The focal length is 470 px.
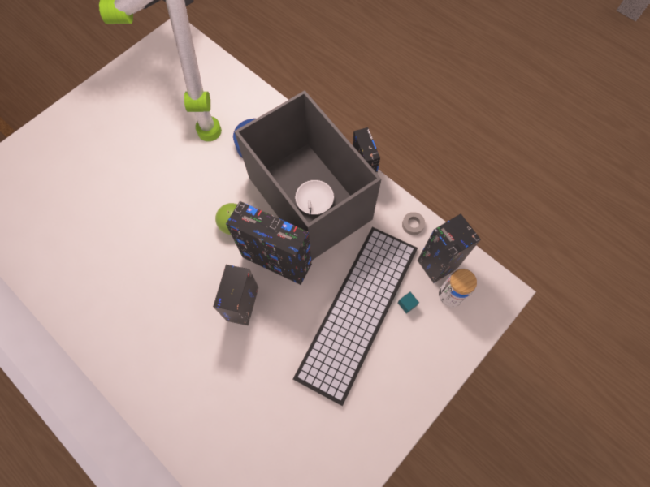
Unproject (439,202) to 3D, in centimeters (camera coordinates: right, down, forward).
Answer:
(52.5, -18.7, 216.4)

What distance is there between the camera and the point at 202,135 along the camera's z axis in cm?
132.2

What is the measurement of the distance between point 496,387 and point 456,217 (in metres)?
1.113

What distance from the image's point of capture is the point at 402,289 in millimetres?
1190

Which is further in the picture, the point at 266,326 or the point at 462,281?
the point at 266,326

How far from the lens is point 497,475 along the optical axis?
175.5 cm

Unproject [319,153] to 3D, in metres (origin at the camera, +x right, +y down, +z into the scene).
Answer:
(-0.015, -0.247, 1.302)

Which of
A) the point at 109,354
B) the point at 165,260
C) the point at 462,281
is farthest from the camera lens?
the point at 165,260

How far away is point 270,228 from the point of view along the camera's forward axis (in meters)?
1.016

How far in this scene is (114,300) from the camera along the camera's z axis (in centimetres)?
118.3

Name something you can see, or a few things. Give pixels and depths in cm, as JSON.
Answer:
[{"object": "box", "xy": [270, 242], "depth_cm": 100.4}, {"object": "cube", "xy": [408, 302], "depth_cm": 114.2}, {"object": "jar", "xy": [457, 287], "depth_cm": 105.9}]

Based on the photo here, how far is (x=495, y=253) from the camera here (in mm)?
2072

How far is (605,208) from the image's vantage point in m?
2.149

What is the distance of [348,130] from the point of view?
2.310 m

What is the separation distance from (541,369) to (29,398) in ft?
5.771

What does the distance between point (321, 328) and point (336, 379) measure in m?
0.124

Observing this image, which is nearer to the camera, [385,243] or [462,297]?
[462,297]

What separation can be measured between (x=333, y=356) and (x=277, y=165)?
0.548 meters
